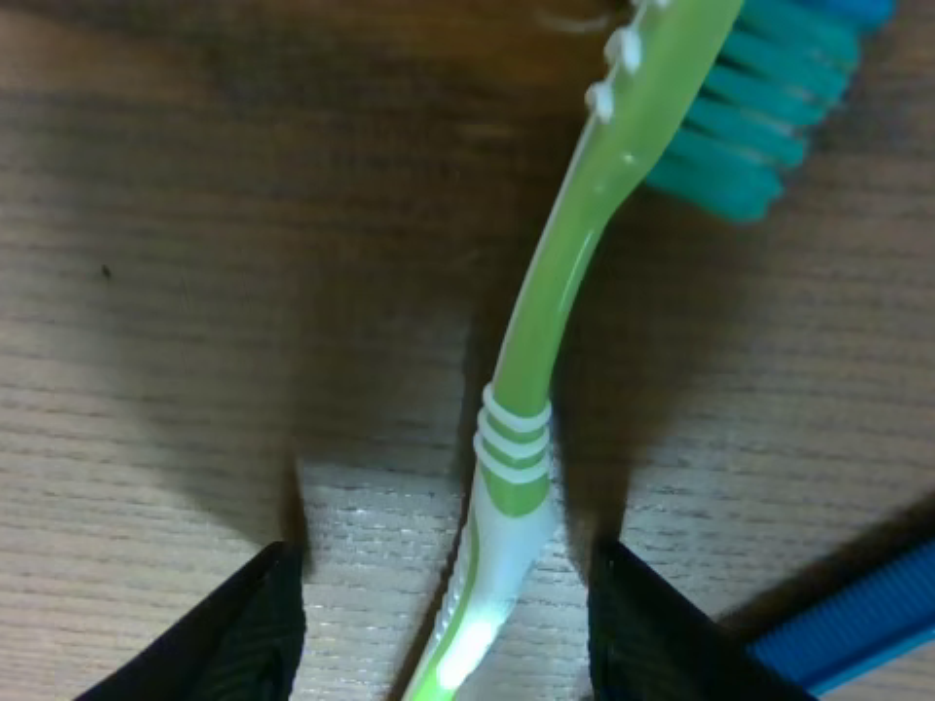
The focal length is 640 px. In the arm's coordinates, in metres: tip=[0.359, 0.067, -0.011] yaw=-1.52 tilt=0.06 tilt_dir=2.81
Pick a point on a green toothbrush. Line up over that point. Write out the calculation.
Green toothbrush: pixel (694, 125)
Going straight down, the gripper lands at: (426, 569)
Error right in the image ~ 0.025 m
Error up in the image ~ 0.066 m
Image right, in the arm's axes = (cos(yaw), sin(yaw)) = (cos(-1.52), sin(-1.52)) = (0.051, -0.999)
Image up, in the arm's axes = (-sin(yaw), cos(yaw)) = (0.999, 0.051)
Move = error right * image right + error up * image up = 0.025 * (0.051, -0.999) + 0.066 * (0.999, 0.051) = (0.067, -0.022) m
New position = tip + move = (0.359, 0.067) + (0.067, -0.022) = (0.426, 0.045) m
Length of the move = sqrt(0.067**2 + (-0.022)**2) = 0.071 m
Lined up to begin with (within 0.02 m)? 0.071 >= 0.02, so no
